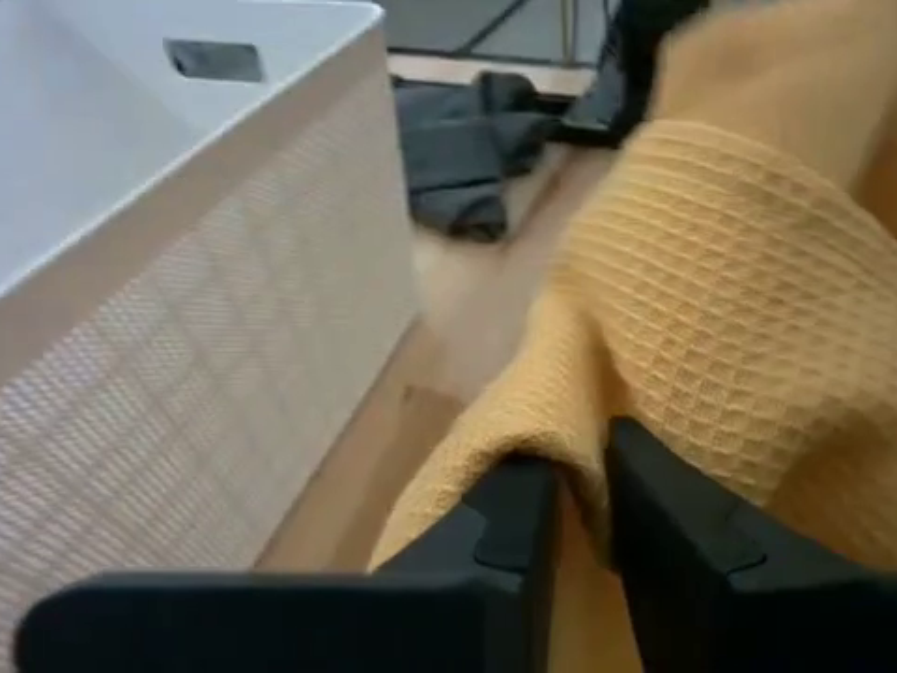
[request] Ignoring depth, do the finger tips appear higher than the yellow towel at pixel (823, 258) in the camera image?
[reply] No.
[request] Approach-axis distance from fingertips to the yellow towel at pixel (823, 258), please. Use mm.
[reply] The yellow towel at pixel (823, 258) is 8 millimeters ahead.
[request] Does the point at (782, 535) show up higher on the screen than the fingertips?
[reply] No.
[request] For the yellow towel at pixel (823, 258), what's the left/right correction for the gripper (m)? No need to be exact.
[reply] From here, 0.04 meters right.
